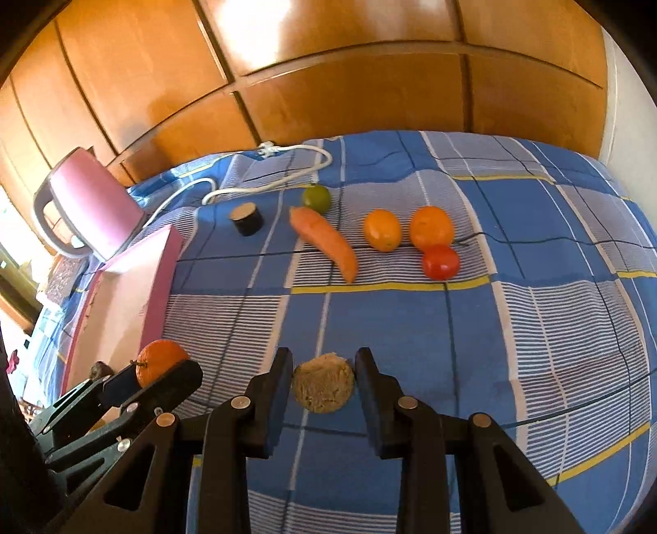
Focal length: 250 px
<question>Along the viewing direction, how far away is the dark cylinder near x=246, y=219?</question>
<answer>~26.3 centimeters</answer>
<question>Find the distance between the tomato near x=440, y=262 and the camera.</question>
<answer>~17.2 centimeters</answer>
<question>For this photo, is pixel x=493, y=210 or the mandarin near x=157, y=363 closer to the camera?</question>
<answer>The mandarin near x=157, y=363</answer>
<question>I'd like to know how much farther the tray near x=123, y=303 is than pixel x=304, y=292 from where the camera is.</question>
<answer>~5.9 centimeters</answer>
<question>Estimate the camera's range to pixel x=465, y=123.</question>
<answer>~32.4 centimeters</answer>
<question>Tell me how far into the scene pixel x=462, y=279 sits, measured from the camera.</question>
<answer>~17.5 centimeters</answer>
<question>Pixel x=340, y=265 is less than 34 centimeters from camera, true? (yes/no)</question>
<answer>Yes</answer>
